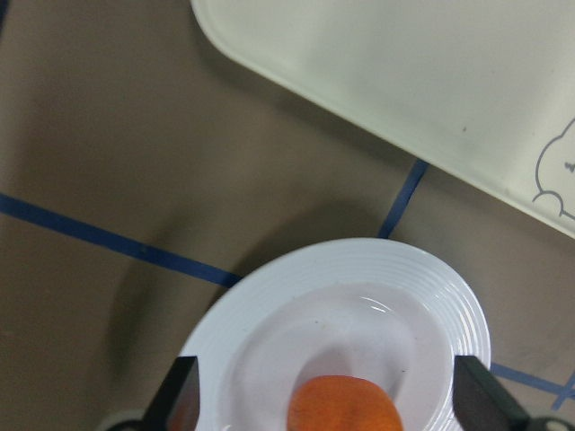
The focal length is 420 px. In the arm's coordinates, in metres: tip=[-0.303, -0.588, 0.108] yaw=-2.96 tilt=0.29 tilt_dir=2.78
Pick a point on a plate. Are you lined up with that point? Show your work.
Plate: at (370, 309)
Where the gripper would land: (279, 287)
Gap right in the picture: about 0.064 m
Gap up in the picture: about -0.033 m
Picture right, in the arm's axes = (cos(yaw), sin(yaw)) = (cos(-2.96), sin(-2.96)) = (-0.984, -0.181)
Picture up, in the arm's axes = (-sin(yaw), cos(yaw)) = (0.181, -0.984)
Move = gap right * picture right + gap up * picture up = 0.064 * (-0.984, -0.181) + (-0.033) * (0.181, -0.984) = (-0.069, 0.021) m
Goal = tip + move = (-0.303, -0.588) + (-0.069, 0.021) = (-0.372, -0.567) m
Length of the move = sqrt((-0.069)^2 + 0.021^2) = 0.072 m
Lined up (within 0.02 m)? 0.072 >= 0.02, so no
